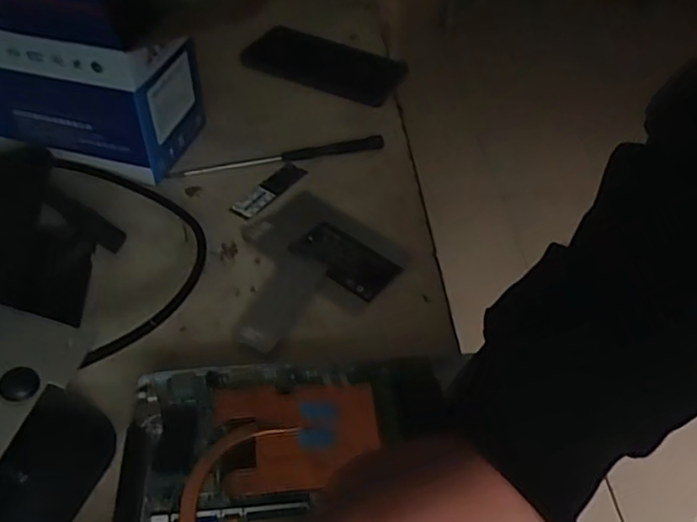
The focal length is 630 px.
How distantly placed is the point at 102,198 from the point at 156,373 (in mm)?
168

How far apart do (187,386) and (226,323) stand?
0.062 metres

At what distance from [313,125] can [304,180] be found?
8.2 cm

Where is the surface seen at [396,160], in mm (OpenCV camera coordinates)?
(41, -87, 548)

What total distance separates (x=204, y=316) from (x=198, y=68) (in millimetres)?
225

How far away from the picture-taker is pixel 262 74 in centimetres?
60.3

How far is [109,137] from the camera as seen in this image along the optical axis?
465 millimetres

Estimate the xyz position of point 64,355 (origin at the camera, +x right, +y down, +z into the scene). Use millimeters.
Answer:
(-141, 47, 315)

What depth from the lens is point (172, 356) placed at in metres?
0.387

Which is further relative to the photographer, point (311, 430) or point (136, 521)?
point (311, 430)

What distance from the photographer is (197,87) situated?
1.734 feet

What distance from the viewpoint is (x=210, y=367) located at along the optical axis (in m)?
0.370

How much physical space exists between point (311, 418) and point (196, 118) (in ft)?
0.925

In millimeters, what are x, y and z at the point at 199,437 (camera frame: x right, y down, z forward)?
(-81, 95, 342)

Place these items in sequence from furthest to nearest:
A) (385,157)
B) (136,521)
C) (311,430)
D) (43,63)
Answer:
(385,157) > (43,63) > (311,430) > (136,521)

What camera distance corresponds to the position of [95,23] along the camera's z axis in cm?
38.3

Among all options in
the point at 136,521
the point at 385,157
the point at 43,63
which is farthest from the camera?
the point at 385,157

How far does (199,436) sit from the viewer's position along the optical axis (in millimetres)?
342

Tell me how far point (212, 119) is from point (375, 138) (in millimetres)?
142

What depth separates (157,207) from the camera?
0.467 m

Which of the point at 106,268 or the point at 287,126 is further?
the point at 287,126

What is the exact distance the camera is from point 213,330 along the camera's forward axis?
0.411 m

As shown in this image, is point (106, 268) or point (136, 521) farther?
point (106, 268)
